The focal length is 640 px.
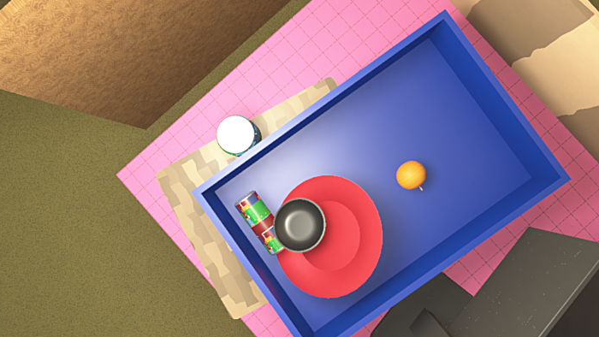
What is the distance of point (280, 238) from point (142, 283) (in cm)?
109.5

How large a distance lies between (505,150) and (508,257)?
0.27 m

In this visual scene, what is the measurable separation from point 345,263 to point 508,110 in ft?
1.43

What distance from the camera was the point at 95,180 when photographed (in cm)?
225.2

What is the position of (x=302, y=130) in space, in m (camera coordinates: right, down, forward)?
(0.006, -0.083, 1.399)

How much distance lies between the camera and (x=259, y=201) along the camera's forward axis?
1318 millimetres

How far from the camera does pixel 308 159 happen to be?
4.585 feet

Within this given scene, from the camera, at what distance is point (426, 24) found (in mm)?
1228

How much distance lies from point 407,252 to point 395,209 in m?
0.10

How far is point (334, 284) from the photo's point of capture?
129.6 centimetres

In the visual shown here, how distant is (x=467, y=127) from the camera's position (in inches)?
54.69

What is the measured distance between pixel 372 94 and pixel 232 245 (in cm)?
45.2

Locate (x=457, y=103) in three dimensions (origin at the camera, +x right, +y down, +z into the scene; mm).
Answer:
(340, -139, 1390)

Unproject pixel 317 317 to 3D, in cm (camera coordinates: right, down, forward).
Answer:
(4.0, 32.2, 139.2)

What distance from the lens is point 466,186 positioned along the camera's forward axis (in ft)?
4.55

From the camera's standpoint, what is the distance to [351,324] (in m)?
1.24

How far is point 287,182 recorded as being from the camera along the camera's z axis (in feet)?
4.59
